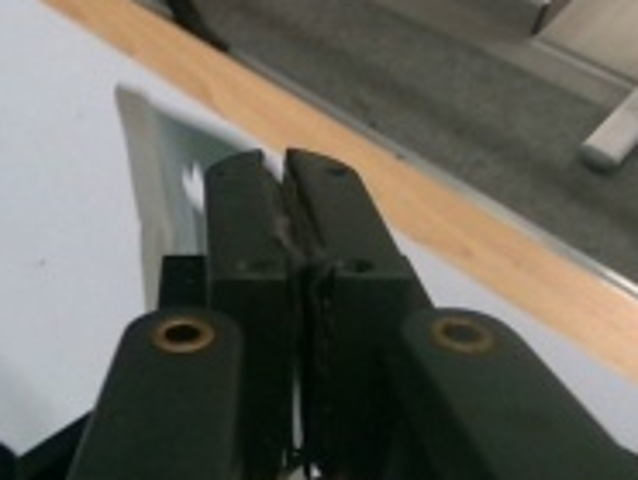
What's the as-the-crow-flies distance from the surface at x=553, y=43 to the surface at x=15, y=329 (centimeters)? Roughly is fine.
153 centimeters
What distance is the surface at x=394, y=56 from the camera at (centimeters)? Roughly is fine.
153 centimeters
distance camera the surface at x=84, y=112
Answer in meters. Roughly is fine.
0.39 meters
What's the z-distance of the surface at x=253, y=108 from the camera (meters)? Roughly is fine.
0.43 meters
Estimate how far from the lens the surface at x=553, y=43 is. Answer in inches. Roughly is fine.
64 inches
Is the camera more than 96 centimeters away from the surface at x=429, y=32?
yes
